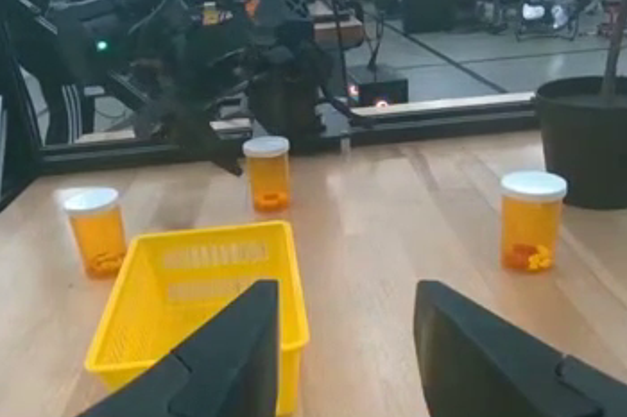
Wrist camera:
Gripper needs to go left or right to reach the white cap at [531, 185]?
A: left
B: right
B

If the hand keeps moving straight where it points, how far until the fingertips are level with the white cap at [531, 185]?
A: 66.5 centimeters
B: 31.0 centimeters
B

Robot self-check: advance 70 centimeters in gripper direction; still short of the basket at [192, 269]?
A: No
B: Yes
A

how far sideways is the basket from the tool tip
A: 8.6 centimeters left
B: 8.6 centimeters right
A

